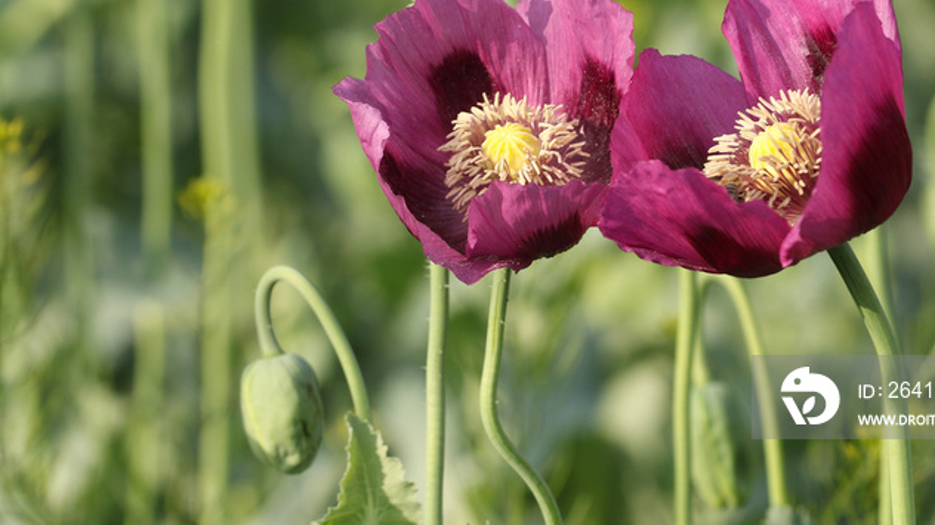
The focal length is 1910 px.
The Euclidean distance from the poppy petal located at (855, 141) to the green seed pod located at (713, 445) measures 6.7 inches.
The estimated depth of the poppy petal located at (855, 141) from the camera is 16.6 inches.
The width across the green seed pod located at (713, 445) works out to 0.5 inches.
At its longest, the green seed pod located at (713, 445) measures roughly 1.5 inches.
